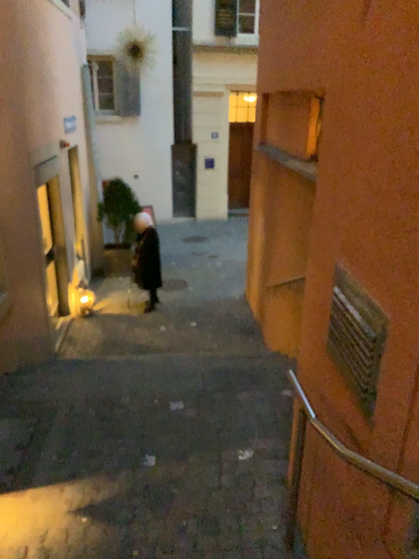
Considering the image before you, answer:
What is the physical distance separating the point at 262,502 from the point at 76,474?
109 centimetres

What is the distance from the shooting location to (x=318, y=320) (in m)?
2.10

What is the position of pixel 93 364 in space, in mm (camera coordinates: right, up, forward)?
(-993, -789, 4062)

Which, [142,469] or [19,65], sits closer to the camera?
[142,469]

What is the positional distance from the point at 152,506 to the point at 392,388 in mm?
1718

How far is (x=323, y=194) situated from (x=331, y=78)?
0.46 m

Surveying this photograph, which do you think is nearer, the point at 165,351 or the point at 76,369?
the point at 76,369

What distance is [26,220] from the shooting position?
466 centimetres

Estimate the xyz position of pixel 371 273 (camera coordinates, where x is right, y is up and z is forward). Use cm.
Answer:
(50, 0, 145)

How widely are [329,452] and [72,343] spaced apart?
321cm

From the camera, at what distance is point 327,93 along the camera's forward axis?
1.86 meters

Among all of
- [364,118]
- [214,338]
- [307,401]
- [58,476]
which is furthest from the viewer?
[214,338]

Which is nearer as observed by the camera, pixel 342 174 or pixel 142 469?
pixel 342 174

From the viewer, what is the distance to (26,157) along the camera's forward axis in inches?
185

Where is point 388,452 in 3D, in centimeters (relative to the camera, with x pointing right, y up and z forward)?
(52, -52, 136)

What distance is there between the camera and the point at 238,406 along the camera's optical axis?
3.44m

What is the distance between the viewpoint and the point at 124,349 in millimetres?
4379

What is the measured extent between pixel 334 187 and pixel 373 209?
0.42m

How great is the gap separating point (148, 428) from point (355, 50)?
8.41ft

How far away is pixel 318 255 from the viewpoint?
2061 millimetres

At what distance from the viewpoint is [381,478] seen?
1.34 metres

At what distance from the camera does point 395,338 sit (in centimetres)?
129

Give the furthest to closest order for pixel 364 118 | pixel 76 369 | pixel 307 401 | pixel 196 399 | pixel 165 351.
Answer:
1. pixel 165 351
2. pixel 76 369
3. pixel 196 399
4. pixel 307 401
5. pixel 364 118
